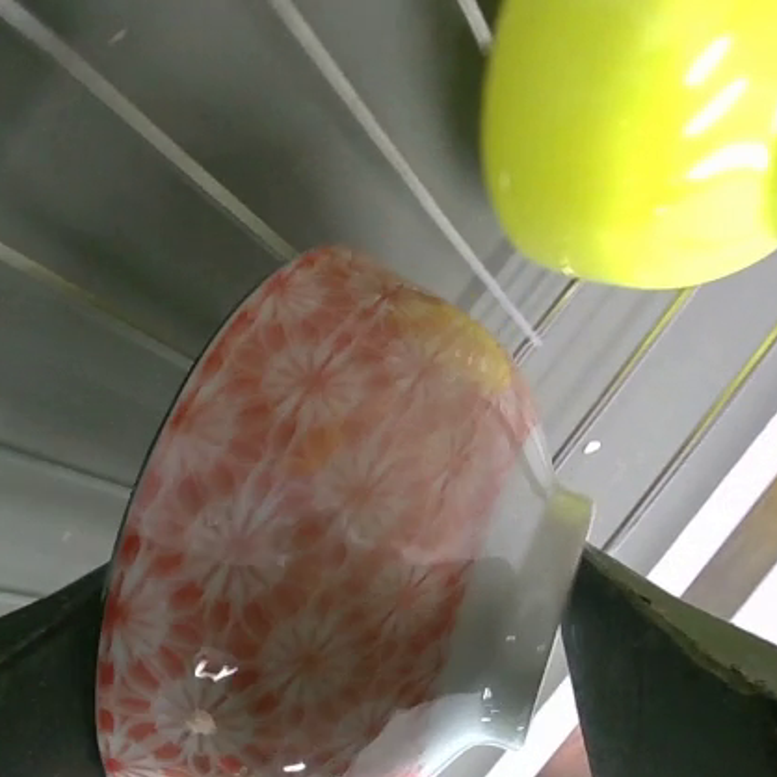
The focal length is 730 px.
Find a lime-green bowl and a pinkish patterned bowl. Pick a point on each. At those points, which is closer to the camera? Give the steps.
Lime-green bowl: pixel (668, 140), depth ≈ 13.9 cm
Pinkish patterned bowl: pixel (350, 547), depth ≈ 9.5 cm
Compare the depths: 9.5 < 13.9
Closer: pinkish patterned bowl
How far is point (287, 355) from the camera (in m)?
0.100
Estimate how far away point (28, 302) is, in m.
0.144
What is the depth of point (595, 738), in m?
0.121
